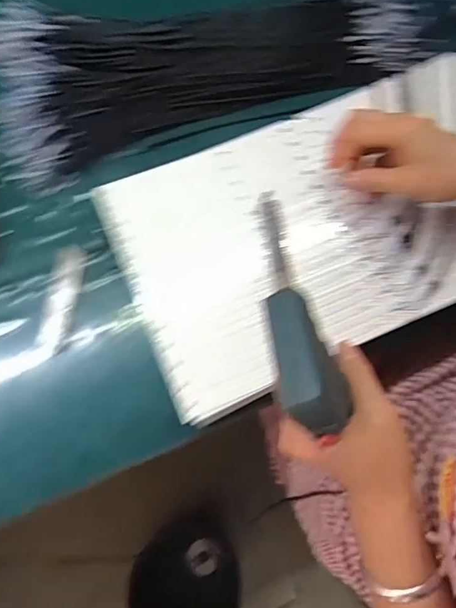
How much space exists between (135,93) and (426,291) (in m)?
0.355

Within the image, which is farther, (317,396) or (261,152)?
(261,152)

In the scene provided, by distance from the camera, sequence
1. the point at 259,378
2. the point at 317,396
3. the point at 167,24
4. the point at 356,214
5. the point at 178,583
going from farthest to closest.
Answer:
the point at 178,583
the point at 167,24
the point at 356,214
the point at 259,378
the point at 317,396

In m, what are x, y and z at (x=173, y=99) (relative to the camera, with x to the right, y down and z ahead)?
(-0.058, -0.222, 0.496)

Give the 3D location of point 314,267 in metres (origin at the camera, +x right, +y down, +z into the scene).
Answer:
(0.081, -0.035, 0.423)

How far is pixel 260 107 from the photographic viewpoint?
518 millimetres

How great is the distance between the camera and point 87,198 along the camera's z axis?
0.484 m

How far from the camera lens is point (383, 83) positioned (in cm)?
47.9

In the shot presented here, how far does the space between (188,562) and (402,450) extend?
2.774 ft

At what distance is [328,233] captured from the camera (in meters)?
0.432

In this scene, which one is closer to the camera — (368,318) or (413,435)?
(368,318)

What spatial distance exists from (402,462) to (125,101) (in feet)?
1.404

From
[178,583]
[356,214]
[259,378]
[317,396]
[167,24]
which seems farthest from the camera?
[178,583]

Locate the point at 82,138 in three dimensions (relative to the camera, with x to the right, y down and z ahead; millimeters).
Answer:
(-151, -173, 485)

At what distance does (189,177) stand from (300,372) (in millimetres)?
251

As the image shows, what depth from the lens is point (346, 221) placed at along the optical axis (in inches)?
17.14

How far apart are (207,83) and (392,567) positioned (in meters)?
0.478

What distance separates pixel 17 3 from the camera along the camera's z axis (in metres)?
0.491

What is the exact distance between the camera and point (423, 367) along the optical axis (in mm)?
509

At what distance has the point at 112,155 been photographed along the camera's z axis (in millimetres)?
501

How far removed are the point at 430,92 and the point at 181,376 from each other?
0.396 meters

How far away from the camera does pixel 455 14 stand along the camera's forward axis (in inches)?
20.72

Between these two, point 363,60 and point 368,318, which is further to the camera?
point 363,60
